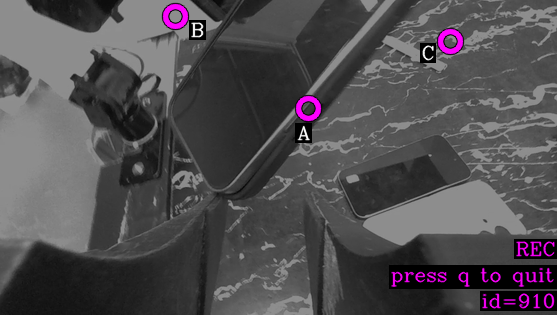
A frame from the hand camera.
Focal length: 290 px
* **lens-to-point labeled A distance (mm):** 107
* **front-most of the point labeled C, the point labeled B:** point labeled C
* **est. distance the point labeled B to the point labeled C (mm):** 545
